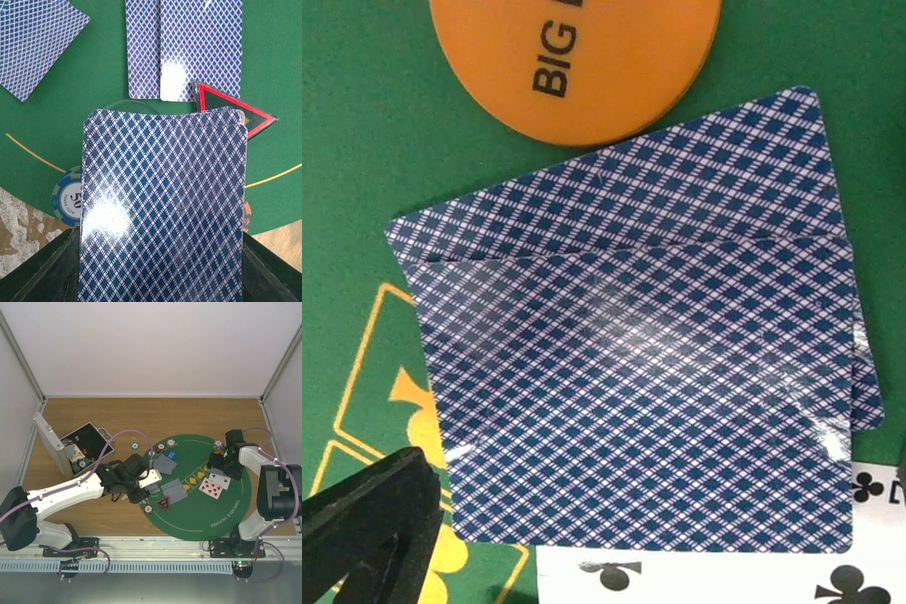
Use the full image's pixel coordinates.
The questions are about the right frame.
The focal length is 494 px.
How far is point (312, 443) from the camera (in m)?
0.118
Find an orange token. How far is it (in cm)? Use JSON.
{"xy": [579, 57], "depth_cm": 8.0}
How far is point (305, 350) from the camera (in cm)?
11.1
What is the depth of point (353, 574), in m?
0.081
